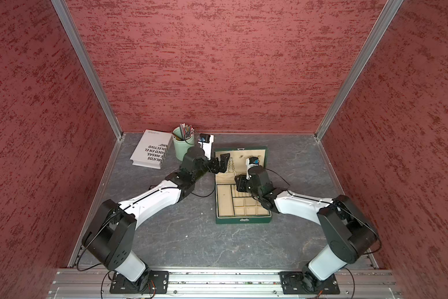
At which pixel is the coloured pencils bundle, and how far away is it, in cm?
(186, 131), 104.3 cm
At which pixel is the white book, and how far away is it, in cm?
(151, 151), 109.3 cm
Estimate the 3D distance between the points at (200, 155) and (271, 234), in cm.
49.2
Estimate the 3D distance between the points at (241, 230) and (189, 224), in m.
0.222
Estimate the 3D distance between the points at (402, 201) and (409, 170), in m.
0.114
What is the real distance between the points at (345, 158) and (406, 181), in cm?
32.8
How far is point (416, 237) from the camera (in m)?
0.681
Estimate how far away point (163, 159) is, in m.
1.090
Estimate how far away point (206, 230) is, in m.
0.881
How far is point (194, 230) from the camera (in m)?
0.880
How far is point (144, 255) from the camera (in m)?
0.815
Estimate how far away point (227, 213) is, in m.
0.867
